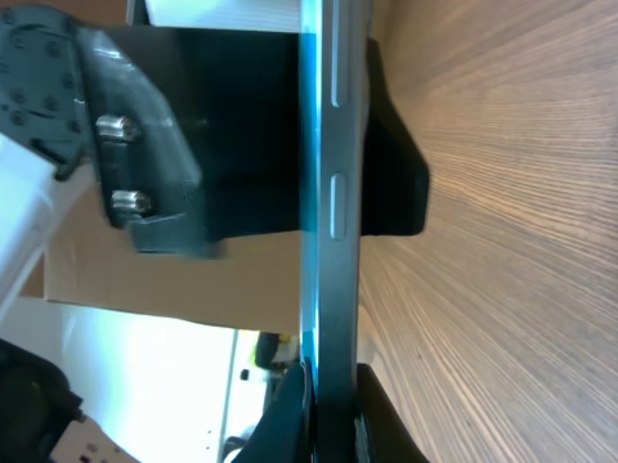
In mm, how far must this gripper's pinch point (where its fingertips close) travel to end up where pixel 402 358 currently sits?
396

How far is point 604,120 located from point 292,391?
237 mm

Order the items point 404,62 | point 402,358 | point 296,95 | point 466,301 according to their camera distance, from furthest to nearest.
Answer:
point 404,62 → point 402,358 → point 466,301 → point 296,95

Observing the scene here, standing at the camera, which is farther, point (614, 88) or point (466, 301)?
point (466, 301)

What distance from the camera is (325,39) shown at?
0.229 feet

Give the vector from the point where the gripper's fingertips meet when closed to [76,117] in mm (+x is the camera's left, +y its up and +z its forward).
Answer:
(112, 87, 102)

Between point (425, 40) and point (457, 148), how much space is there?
21.7cm

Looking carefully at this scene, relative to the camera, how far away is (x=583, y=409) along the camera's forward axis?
20.6 cm

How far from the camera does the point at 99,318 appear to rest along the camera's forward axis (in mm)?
2656

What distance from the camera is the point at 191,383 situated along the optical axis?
9.187 ft

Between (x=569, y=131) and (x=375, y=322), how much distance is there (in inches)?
15.27

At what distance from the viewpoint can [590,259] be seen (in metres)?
0.216

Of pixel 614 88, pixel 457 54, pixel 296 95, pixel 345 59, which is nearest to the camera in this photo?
pixel 345 59

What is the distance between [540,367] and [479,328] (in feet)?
0.239

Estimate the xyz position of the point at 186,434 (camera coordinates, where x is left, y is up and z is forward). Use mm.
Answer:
(831, -1382, 2890)

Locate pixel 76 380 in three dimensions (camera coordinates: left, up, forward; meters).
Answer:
(1.471, -0.946, 2.737)

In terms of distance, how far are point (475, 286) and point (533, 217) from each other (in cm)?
8.2

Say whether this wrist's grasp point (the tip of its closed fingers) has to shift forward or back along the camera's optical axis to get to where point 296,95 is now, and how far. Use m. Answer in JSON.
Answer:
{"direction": "forward", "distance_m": 0.041}

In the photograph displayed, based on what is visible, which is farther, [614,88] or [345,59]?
[614,88]

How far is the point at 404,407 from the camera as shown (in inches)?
17.15

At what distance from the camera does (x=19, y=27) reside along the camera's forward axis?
181 millimetres

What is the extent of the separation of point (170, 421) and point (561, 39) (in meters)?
3.141

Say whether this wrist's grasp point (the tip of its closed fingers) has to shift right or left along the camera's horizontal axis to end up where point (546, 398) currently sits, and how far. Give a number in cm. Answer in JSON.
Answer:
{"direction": "right", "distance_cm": 13.2}

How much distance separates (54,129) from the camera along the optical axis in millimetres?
199

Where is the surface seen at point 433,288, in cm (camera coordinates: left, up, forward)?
(-12.3, -5.7, 40.7)

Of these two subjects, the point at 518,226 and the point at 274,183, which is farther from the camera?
the point at 518,226

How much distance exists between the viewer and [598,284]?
0.208m
